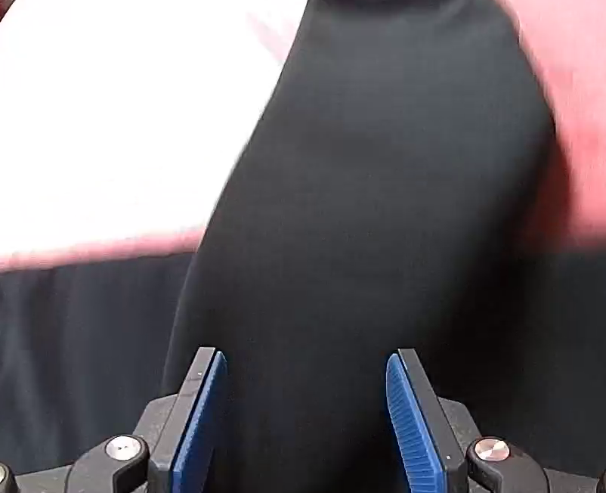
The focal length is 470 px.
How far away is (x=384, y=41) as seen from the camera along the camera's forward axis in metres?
0.237

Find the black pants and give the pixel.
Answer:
[382,238]

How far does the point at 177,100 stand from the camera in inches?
12.12

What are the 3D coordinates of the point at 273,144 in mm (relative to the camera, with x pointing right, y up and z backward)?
(-13, 44, -197)

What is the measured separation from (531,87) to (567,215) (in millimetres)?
62

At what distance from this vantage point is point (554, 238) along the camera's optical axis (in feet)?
0.594

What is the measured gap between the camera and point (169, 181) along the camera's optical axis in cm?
26.7

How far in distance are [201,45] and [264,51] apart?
0.066 m

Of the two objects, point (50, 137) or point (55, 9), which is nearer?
point (50, 137)

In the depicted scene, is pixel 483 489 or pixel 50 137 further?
pixel 50 137

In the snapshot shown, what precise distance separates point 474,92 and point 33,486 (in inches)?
8.59

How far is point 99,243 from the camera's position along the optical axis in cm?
26.1

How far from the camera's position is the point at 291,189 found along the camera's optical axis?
0.585ft

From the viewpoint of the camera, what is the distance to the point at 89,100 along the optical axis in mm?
353

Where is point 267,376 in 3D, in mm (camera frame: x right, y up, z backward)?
(-11, -40, -139)

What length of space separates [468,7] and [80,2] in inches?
20.37

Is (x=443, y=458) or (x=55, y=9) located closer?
(x=443, y=458)

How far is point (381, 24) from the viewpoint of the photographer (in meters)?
0.249
